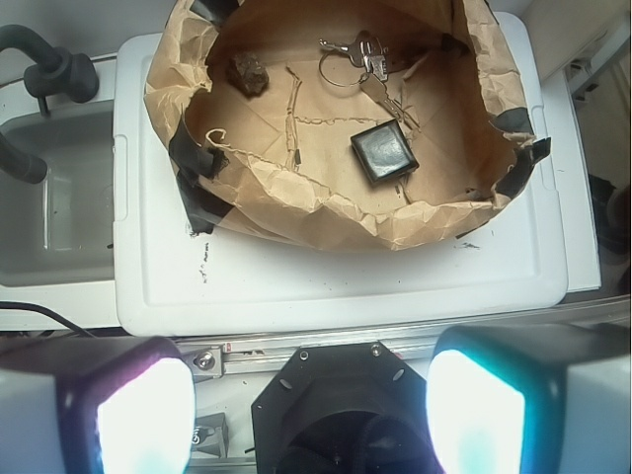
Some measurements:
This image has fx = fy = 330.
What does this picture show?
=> An open brown paper bag holding keys, a small black square object and a dark brown lump sits on a white plastic surface beside a grey sink, with a gripper's glowing fingers in the foreground.
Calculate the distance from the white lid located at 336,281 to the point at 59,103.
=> 34.2cm
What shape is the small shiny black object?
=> It is square.
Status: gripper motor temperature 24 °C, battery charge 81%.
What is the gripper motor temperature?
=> 24 °C
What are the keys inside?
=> The keys are in the open brown paper bag.
